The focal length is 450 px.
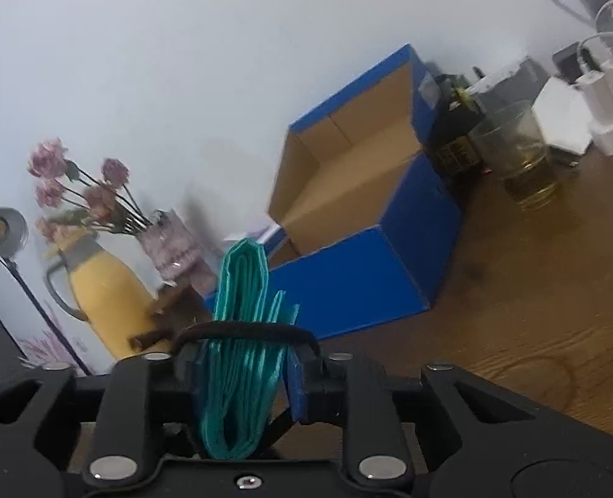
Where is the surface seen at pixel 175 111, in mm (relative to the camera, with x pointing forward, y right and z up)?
(1042, -310, 332)

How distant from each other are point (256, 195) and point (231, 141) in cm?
14.1

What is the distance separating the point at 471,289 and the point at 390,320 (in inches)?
3.71

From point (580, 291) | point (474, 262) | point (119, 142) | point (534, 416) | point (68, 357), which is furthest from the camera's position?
point (68, 357)

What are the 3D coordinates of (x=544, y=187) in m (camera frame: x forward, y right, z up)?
(0.469, 0.272, 0.065)

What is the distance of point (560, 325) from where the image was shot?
0.981 feet

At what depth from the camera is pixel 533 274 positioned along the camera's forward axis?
378mm

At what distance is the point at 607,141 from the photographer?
1.441 ft

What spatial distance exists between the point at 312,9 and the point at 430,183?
435mm

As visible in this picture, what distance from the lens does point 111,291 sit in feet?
2.638

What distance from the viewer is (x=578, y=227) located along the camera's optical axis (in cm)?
38.5

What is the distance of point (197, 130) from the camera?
1048mm

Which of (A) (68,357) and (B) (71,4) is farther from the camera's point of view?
(A) (68,357)

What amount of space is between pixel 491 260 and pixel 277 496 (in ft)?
1.460

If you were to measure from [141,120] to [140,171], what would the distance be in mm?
165

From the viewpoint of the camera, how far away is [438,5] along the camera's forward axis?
66.4 centimetres

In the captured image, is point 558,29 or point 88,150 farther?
point 88,150

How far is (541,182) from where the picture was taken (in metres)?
0.466

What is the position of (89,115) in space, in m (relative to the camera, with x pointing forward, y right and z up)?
(1.187, -0.621, 0.386)

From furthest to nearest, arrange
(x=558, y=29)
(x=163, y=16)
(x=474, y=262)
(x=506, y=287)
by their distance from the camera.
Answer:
1. (x=163, y=16)
2. (x=558, y=29)
3. (x=474, y=262)
4. (x=506, y=287)

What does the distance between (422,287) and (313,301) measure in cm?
12.6

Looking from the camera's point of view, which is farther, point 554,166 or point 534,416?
point 554,166

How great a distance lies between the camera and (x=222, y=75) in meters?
0.931
